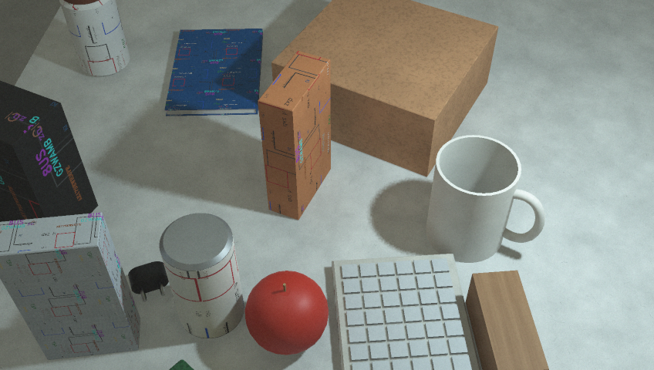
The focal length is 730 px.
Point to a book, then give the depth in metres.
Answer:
(216,72), 0.987 metres

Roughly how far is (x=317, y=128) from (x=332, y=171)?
0.102m

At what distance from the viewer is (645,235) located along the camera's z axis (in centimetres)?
80.6

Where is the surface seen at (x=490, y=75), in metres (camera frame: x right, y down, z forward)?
(0.224, -0.151, 0.996)

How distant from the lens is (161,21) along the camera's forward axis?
1.087 m

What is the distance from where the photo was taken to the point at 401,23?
36.26 inches

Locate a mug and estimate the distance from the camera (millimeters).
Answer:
(476, 213), 722 millimeters

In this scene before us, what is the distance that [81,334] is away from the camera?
680 millimetres

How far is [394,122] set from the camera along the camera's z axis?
0.833 m

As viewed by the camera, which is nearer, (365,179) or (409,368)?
(409,368)

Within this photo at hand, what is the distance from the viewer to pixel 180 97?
3.125 feet

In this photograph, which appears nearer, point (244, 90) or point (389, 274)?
point (389, 274)

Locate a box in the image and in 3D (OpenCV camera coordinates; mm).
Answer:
[397, 75], at (83, -129, 851)

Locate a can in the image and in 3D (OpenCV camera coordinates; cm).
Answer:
(203, 274), at (-10.9, 7.9, 63.9)

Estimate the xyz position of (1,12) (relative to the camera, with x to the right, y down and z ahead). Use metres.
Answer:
(-1.196, -0.634, 2.674)

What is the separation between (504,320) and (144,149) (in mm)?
483

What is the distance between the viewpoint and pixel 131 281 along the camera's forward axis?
746 mm

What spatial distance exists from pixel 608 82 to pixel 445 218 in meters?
0.392

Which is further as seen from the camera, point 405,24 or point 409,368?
point 405,24

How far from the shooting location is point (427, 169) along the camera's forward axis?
2.815 feet

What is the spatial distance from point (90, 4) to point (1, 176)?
11.13 inches
